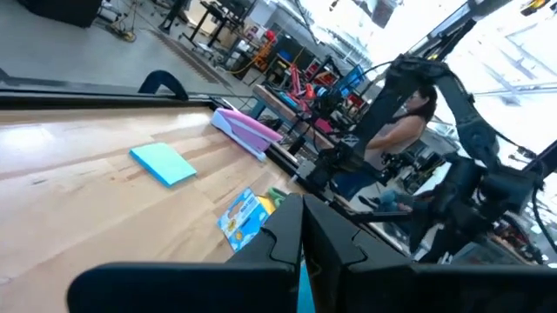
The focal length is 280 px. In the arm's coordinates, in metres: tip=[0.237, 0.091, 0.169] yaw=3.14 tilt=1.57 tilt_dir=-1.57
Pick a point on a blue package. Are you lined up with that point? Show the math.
Blue package: at (244, 214)
Going straight down, the gripper lands: below the picture
Error right in the picture ≈ 0.040 m
Error up in the picture ≈ 0.241 m
Picture right, in the arm's axes = (cos(yaw), sin(yaw)) = (cos(3.14), sin(3.14)) = (-1.000, 0.002)
Picture up, in the arm's axes = (-sin(yaw), cos(yaw)) = (-0.002, -1.000)
Move = error right × picture right + error up × picture up = 0.040 × (-1.000, 0.002) + 0.241 × (-0.002, -1.000) = (-0.040, -0.241) m
Target = tip + move = (0.237, 0.091) + (-0.040, -0.241) = (0.197, -0.150) m
Length of the move = √((-0.040)² + (-0.241)²) = 0.244 m
Lined up (within 0.02 m)? 0.244 ≥ 0.02, so no
